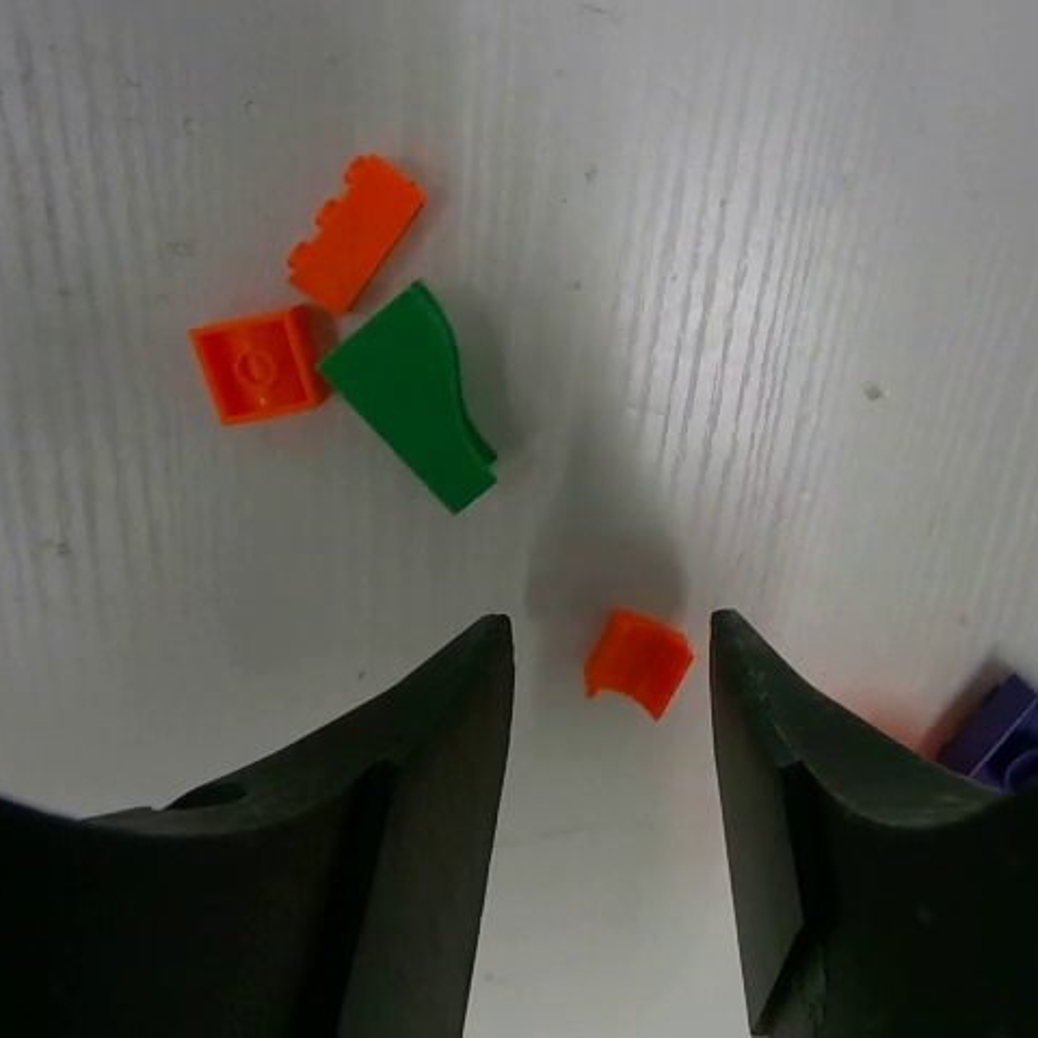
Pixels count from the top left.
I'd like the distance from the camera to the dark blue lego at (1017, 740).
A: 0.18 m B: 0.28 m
A

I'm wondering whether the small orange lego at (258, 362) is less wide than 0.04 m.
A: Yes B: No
A

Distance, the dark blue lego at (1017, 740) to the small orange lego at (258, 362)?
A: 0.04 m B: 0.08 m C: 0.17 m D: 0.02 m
C

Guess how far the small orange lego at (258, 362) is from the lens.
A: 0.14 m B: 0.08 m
A

